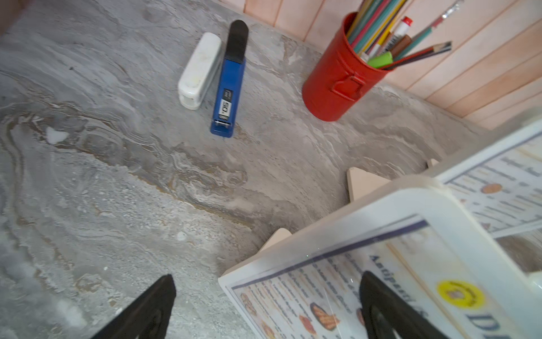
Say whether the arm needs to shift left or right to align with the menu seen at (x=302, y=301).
right
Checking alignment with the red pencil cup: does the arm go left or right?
right
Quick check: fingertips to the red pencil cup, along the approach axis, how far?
about 0.224 metres
